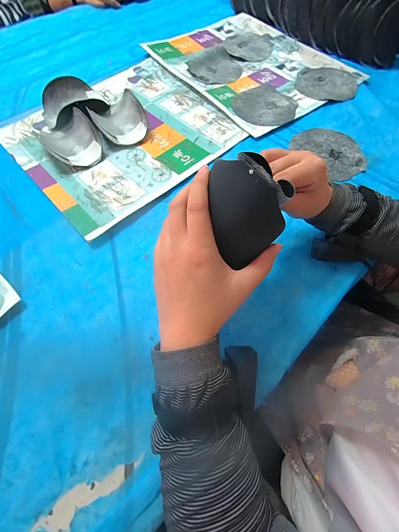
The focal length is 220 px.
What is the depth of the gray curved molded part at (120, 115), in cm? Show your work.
Edge pixels: (123, 91), (146, 135)
Actual size ≈ 10.3 cm
Apparent size = √((146 − 123)² + (135 − 91)²) = 50 px
Depth = focal length × actual size ÷ apparent size = 220 × 10.3 ÷ 50 = 45.3 cm
